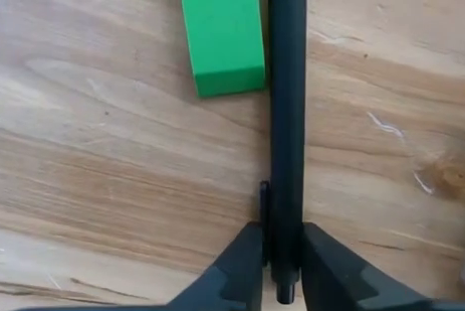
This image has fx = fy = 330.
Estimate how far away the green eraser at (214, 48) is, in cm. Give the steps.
True span ≈ 1.9 cm
Endpoints: (188, 48), (263, 48)
Span in pixels = 263 - 188 = 75 px
Depth = focal length × true span / span in pixels = 330 × 1.9 / 75 = 8.4 cm
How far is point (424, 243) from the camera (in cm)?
11.3
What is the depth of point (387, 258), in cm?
11.3
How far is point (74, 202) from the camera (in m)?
0.095
